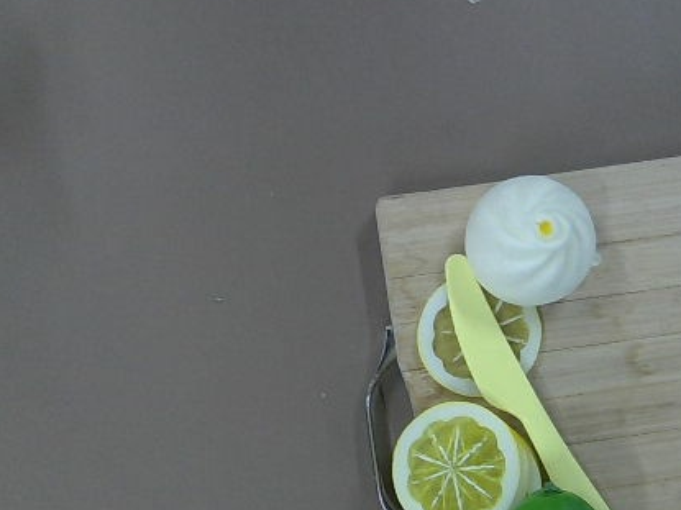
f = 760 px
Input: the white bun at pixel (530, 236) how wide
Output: 58 millimetres.
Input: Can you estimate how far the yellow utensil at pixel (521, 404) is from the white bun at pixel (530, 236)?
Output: 78 millimetres.
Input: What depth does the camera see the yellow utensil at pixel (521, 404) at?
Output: 351 millimetres.
